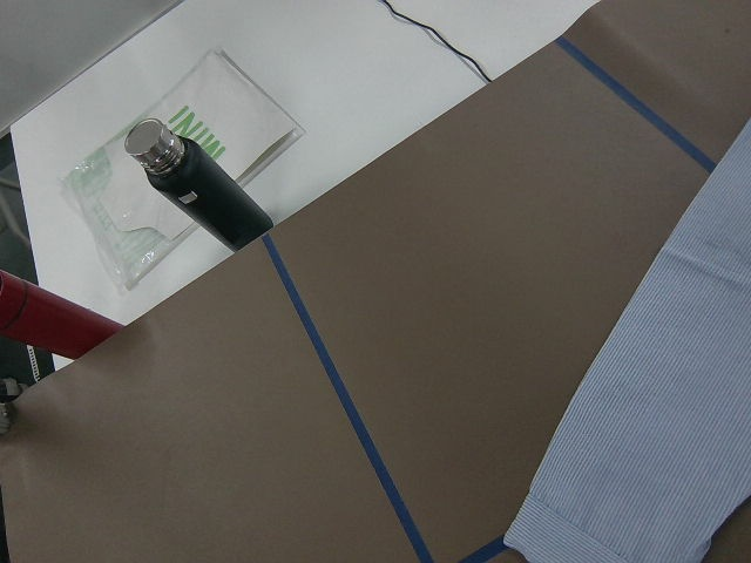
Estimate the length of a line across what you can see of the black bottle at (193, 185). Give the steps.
Actual size ≈ 6.8 cm
Edges: (175, 204), (216, 163)
Size in pixels = √((216 − 175)² + (204 − 163)²) = 58 px
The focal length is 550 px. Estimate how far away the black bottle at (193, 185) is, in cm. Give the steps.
Depth = focal length × actual size / size in pixels = 550 × 6.8 / 58 = 64.5 cm
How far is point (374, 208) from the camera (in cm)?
59.9
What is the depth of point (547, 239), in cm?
52.1
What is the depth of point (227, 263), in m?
0.634
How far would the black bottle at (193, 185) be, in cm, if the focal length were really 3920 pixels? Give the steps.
Depth = focal length × actual size / size in pixels = 3920 × 6.8 / 58 = 459.6 cm
